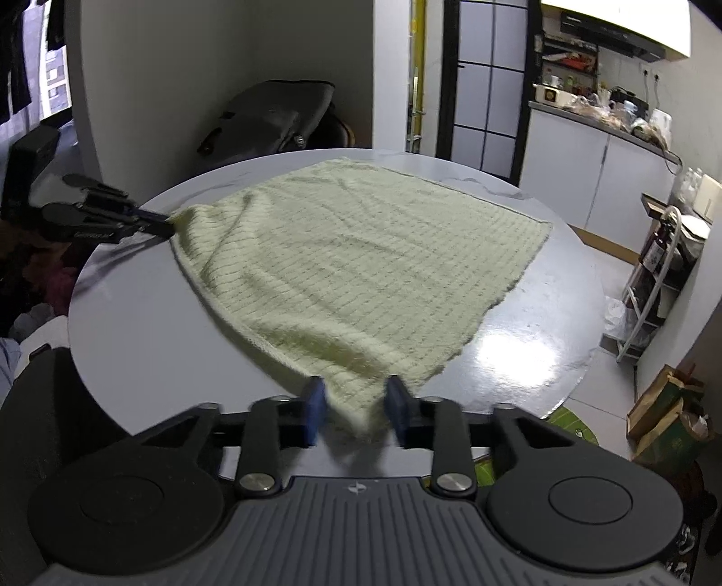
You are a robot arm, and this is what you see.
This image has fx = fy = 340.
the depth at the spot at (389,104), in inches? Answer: Approx. 36.7 in
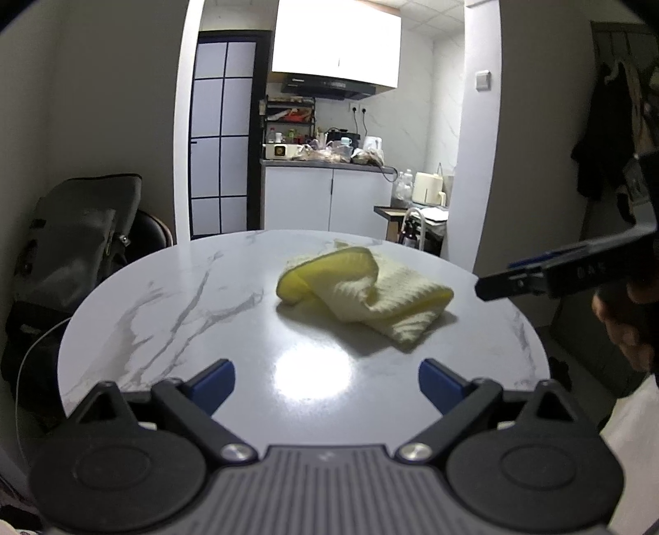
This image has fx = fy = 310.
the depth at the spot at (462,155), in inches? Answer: Approx. 47.2 in
